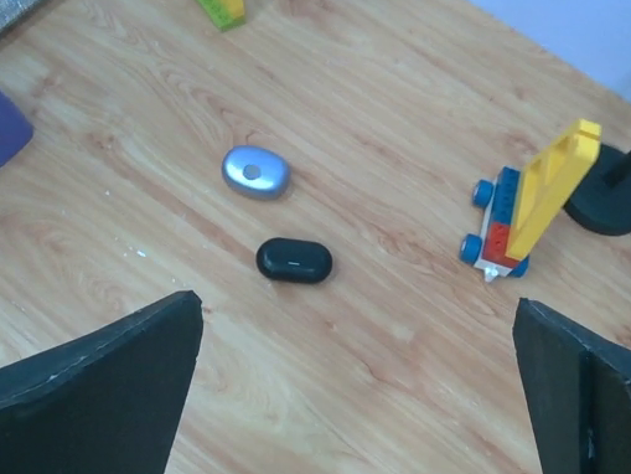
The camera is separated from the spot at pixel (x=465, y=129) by 57.1 cm.
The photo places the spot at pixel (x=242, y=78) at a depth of 57.8 cm.
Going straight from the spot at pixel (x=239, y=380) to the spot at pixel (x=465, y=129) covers 35.0 cm.
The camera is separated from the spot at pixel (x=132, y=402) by 11.2 cm.
